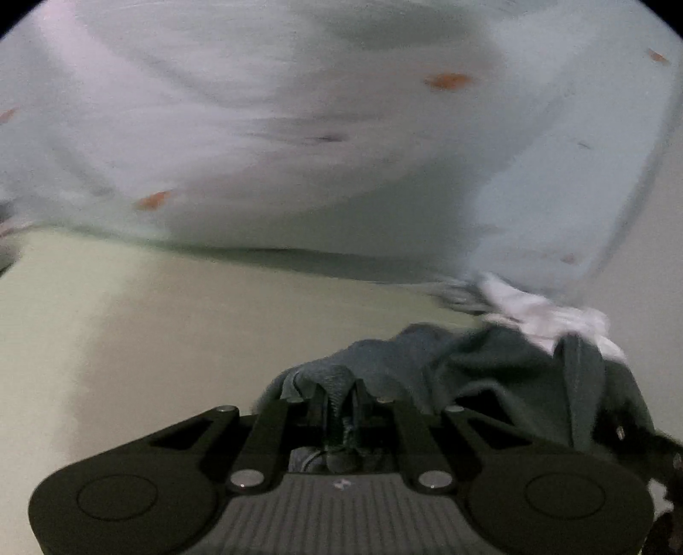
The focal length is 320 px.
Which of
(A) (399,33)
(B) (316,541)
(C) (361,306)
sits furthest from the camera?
(C) (361,306)

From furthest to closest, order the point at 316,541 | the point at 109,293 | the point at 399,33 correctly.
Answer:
the point at 109,293 > the point at 399,33 > the point at 316,541

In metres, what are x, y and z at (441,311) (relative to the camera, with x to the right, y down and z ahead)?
(0.189, 0.020, 0.596)

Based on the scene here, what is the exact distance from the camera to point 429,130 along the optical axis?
0.375 meters

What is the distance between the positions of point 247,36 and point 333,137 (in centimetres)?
18.2

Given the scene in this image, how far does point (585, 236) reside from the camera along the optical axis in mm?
506

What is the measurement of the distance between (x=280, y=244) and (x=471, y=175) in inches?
12.65

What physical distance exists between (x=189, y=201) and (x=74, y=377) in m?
0.303

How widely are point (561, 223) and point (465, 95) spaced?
12.58 inches

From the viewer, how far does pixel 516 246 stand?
0.523 metres

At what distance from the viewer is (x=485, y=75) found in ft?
1.016

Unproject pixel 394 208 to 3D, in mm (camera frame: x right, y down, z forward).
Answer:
(78, -141, 466)

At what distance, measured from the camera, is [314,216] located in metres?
0.464

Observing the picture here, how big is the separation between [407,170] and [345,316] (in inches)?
9.70

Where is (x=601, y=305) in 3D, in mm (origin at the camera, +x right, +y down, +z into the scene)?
(593, 10, 552)

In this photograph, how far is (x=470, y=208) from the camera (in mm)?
468

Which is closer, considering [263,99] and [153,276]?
[263,99]

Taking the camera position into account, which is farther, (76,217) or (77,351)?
(76,217)

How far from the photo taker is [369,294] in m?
0.573

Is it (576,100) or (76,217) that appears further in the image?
(76,217)

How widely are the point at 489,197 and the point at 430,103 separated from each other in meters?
0.185

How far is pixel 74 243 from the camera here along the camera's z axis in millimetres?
436

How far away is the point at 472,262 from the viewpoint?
1.813 feet
